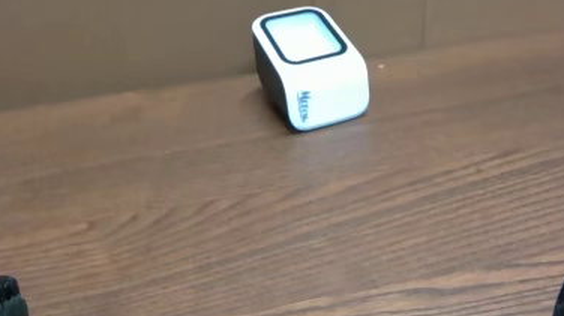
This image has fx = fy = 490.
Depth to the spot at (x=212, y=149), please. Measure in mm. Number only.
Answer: 468
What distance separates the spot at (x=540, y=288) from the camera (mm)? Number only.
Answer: 91
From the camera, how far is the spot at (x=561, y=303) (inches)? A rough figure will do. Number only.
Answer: 3
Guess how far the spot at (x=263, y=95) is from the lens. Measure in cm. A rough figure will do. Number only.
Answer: 56
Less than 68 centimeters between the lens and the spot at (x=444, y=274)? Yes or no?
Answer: yes
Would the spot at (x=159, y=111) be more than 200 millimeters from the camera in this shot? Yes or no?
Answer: yes
